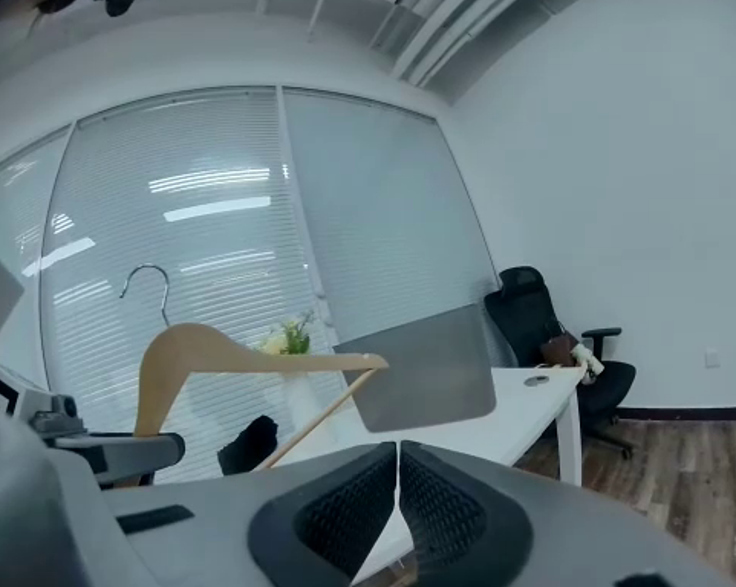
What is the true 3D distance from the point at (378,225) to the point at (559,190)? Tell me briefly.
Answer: About 110.0 centimetres.
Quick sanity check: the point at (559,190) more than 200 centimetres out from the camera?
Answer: No.
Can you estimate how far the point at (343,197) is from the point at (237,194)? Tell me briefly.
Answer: Just about 43.8 centimetres.
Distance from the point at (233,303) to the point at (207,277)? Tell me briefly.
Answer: About 13.3 centimetres apart.
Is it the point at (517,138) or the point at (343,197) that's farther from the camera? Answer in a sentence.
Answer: I think the point at (517,138).
